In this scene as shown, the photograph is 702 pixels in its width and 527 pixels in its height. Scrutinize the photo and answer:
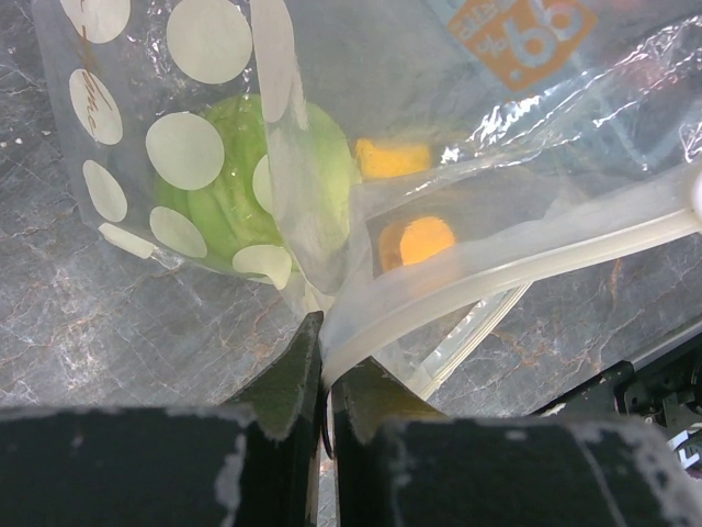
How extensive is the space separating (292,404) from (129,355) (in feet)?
0.716

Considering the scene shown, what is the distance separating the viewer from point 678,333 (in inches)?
16.93

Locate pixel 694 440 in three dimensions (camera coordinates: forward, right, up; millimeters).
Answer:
(445, 317, -164)

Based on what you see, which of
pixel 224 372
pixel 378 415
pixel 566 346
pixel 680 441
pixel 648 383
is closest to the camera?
pixel 378 415

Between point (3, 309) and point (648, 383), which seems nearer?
point (3, 309)

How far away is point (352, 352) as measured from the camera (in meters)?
0.107

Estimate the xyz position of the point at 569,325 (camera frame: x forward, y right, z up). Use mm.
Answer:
(384, 174, -50)

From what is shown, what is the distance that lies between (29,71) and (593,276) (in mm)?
409

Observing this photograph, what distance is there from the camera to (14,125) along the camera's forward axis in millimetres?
234

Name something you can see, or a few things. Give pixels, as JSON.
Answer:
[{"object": "zipper", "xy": [519, 257]}, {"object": "green cabbage", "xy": [223, 192]}, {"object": "zip-top bag", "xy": [117, 105]}]

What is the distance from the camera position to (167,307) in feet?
0.881

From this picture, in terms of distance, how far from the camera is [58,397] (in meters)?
0.251

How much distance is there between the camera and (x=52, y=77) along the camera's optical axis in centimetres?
23.9

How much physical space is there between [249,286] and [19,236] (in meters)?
0.124

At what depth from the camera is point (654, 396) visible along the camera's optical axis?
16.26 inches

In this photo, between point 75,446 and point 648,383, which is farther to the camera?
point 648,383

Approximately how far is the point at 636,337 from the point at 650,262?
0.065 metres

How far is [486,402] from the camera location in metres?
0.358
